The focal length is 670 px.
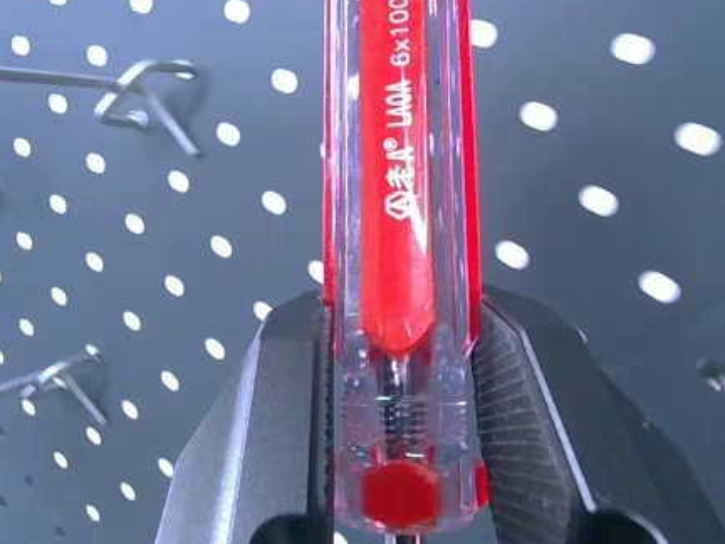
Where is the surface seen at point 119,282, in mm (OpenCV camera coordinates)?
(-77, 3, 209)

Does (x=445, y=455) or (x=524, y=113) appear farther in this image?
(x=524, y=113)

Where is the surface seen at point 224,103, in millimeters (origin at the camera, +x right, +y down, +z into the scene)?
(-38, -46, 179)

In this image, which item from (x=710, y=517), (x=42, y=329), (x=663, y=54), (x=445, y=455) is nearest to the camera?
(x=710, y=517)

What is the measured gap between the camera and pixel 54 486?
0.248 m

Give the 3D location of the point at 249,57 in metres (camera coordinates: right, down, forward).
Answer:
(-0.030, -0.057, 0.173)

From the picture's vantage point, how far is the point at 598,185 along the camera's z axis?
0.154 m

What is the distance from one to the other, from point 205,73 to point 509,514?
0.144 metres

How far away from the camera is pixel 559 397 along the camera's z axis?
0.231 ft

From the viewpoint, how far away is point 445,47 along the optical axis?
0.093 metres

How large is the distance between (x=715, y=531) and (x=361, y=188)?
56 millimetres

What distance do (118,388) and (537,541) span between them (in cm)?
18.2

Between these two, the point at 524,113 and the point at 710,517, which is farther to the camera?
the point at 524,113

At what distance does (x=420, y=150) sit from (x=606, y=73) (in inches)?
3.11

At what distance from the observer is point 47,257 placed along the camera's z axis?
0.221m

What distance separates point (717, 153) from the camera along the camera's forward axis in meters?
0.143

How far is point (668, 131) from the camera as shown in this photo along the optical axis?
145 millimetres

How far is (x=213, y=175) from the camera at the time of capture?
0.606 feet

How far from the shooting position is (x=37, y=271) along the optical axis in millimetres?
224

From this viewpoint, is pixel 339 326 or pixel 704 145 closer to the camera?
pixel 339 326

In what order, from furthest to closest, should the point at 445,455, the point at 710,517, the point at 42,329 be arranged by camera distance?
1. the point at 42,329
2. the point at 445,455
3. the point at 710,517
